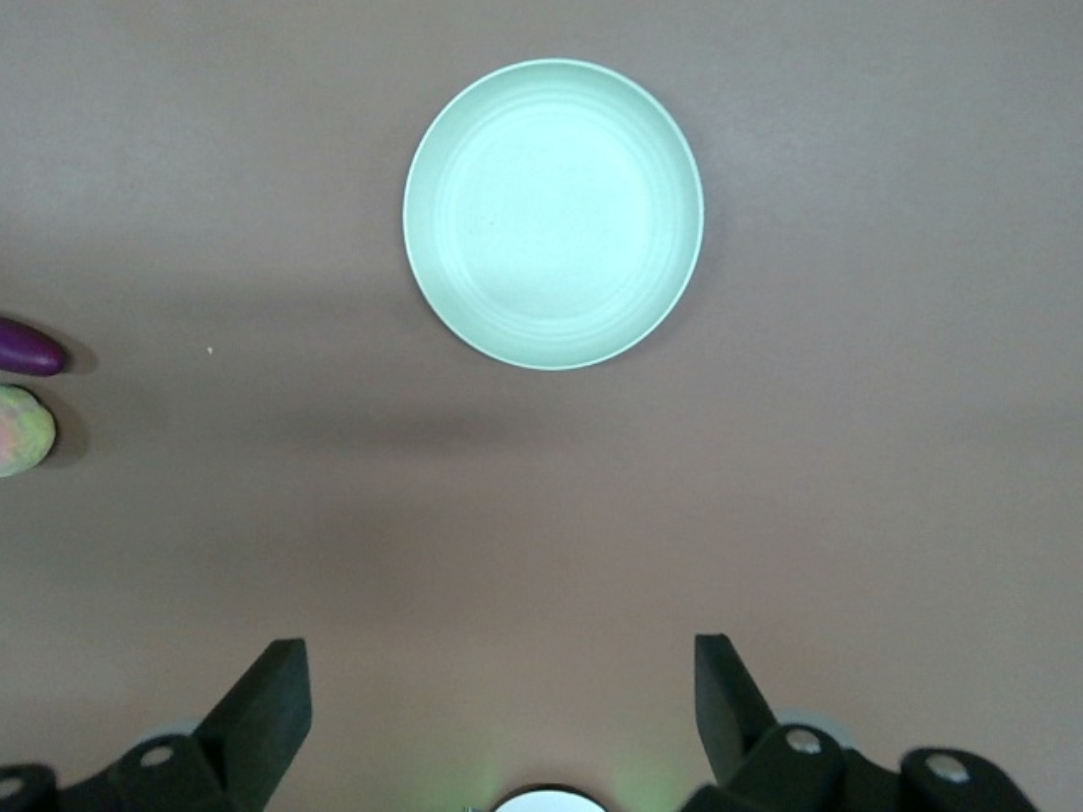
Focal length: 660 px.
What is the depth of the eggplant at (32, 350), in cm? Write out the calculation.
True size ≈ 3.9 cm
Edge pixels: (30, 373), (36, 328)
Size in the image = √((36 − 30)² + (373 − 328)²) = 45 px
Distance = focal length × true size / size in the image = 660 × 3.9 / 45 = 57.2 cm
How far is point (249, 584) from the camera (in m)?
0.616
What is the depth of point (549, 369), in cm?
54.3
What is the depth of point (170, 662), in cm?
64.7
